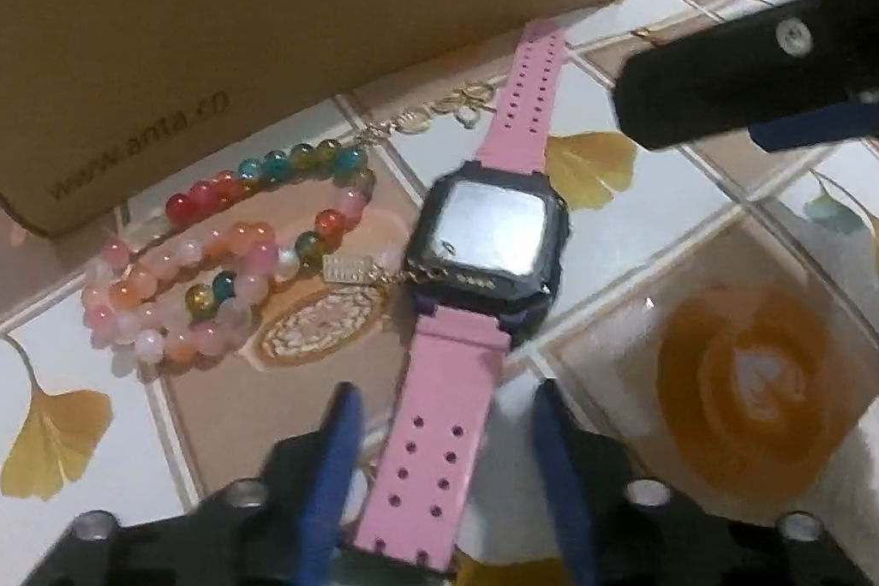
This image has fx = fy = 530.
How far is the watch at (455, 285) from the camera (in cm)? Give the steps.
True size: about 4.0 cm
Opposite edges: (403, 265), (542, 320)
Size in the image = sqrt((542 - 403)^2 + (320 - 265)^2) = 149 px
Depth = focal length * true size / size in the image = 530 * 4.0 / 149 = 14.2 cm
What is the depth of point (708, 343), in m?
0.14
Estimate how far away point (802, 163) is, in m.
0.18
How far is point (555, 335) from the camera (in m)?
0.14
